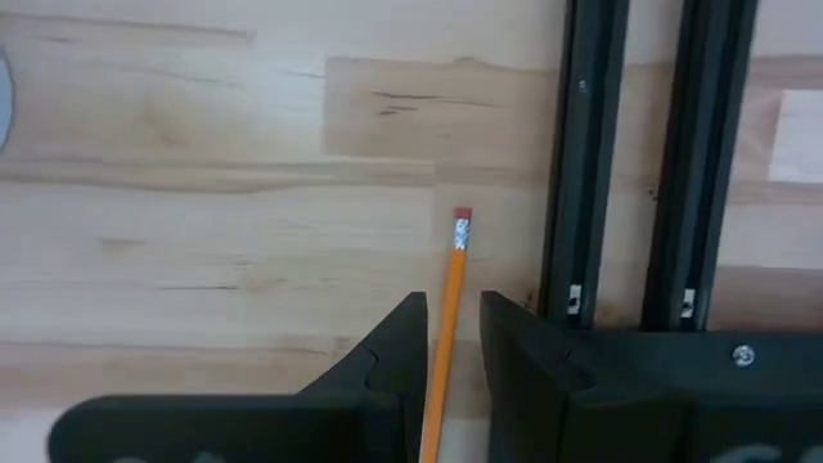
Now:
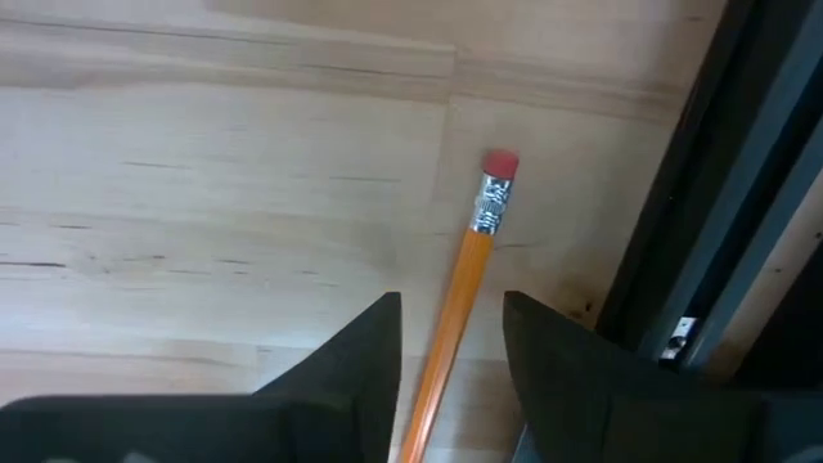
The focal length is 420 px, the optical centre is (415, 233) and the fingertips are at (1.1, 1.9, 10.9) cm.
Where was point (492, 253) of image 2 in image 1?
[467, 263]
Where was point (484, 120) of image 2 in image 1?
[453, 193]
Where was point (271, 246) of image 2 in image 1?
[349, 267]
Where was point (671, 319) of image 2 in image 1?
[566, 287]
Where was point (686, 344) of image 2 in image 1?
[580, 303]
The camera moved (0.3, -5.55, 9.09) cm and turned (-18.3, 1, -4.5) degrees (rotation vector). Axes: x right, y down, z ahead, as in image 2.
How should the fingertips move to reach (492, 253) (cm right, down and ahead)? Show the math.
Match in image 1: (467, 263)
Lens distortion: small
Without the rotation = (467, 263) rotated by (18.3, -1, 4.5) degrees = (464, 131)
Disparity in y = 131 - 253 = -122 px
Pixels from centre = 131 - 233 = -102 px
Depth = (focal length * move down - pixels from centre * move ahead) / disparity = (420 * (-5.55) - (-102) * 9.09) / (-122) = (-2331 - (-927.18)) / (-122) = -1403.82 / (-122) = 11.5 cm
Right of the camera = (x - centre x) * depth / focal length = (492 - 415) * 11.5 / 420 = 2.1 cm
Down from the camera = (y - centre y) * depth / focal length = (253 - 233) * 11.5 / 420 = 0.5 cm
From the fingertips = (right, down, depth) - fingertips = (2.1, 0.5, 11.5) - (1.1, 1.9, 10.9) = (1.0, -1.4, 0.6) cm
Between the fingers? maybe
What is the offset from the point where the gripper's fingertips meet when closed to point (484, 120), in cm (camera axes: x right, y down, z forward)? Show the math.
Match in image 1: (453, 193)
Lens distortion: small
Without the rotation = (453, 193) rotated by (18.3, -1, 4.5) degrees = (457, 52)
Disparity in y = 52 - 120 = -68 px
Pixels from centre = 52 - 233 = -181 px
Depth = (focal length * move down - pixels from centre * move ahead) / disparity = (420 * (-5.55) - (-181) * 9.09) / (-68) = (-2331 - (-1645.29)) / (-68) = -685.71 / (-68) = 10.1 cm
Right of the camera = (x - centre x) * depth / focal length = (484 - 415) * 10.1 / 420 = 1.7 cm
Down from the camera = (y - centre y) * depth / focal length = (120 - 233) * 10.1 / 420 = -2.7 cm
From the fingertips = (right, down, depth) - fingertips = (1.7, -2.7, 10.1) - (1.1, 1.9, 10.9) = (0.6, -4.6, -0.8) cm
Between the fingers? no
